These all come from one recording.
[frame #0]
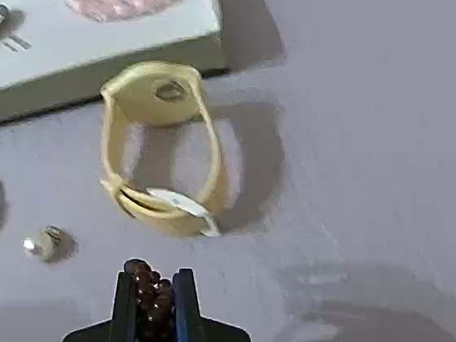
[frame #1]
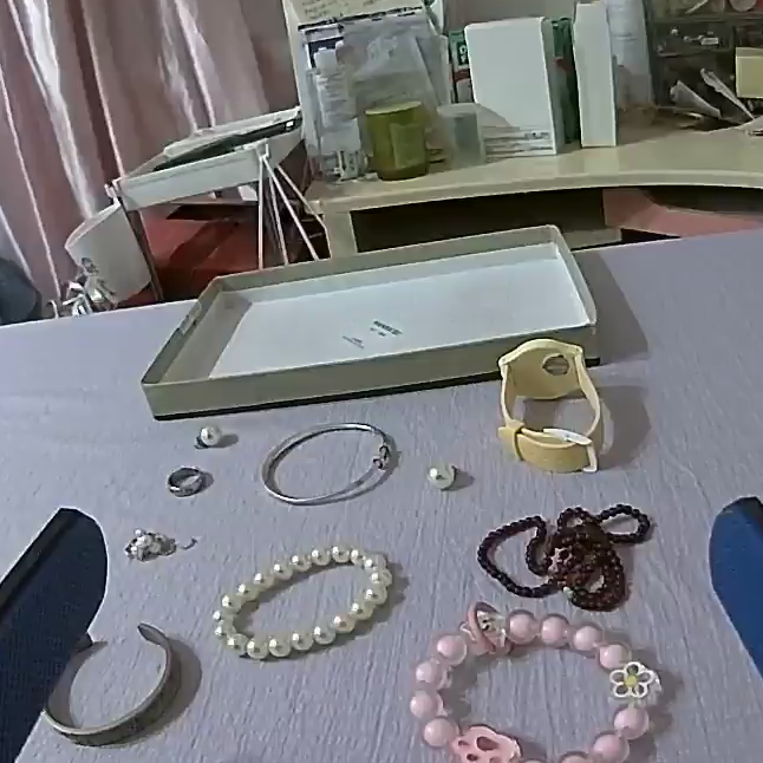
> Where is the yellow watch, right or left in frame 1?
right
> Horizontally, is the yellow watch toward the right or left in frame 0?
left
